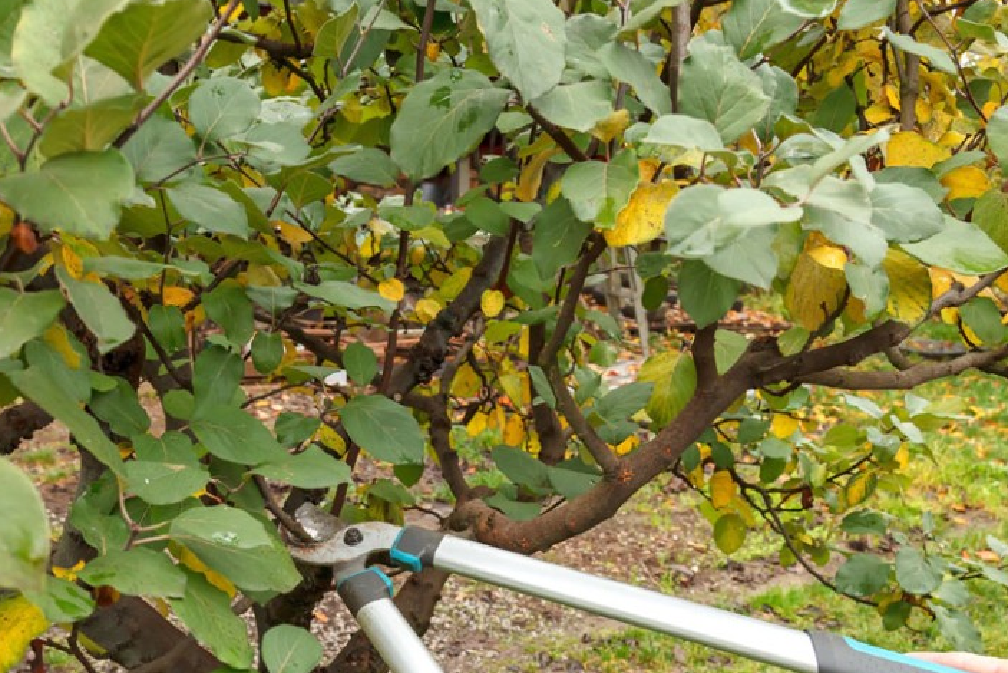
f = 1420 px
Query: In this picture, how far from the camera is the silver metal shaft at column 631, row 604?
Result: Approximately 41.4 in.
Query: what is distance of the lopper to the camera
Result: Approximately 41.3 in.
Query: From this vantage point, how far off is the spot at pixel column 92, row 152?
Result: Approximately 27.1 in.
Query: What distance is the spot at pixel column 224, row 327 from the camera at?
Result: Approximately 42.7 in.
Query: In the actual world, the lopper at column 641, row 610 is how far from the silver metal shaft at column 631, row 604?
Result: Approximately 0.3 in.
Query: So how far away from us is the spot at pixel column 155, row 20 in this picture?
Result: Approximately 25.8 in.
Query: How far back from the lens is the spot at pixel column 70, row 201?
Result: Approximately 26.8 in.
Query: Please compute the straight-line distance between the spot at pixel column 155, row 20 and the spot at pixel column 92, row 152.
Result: Approximately 2.8 in.
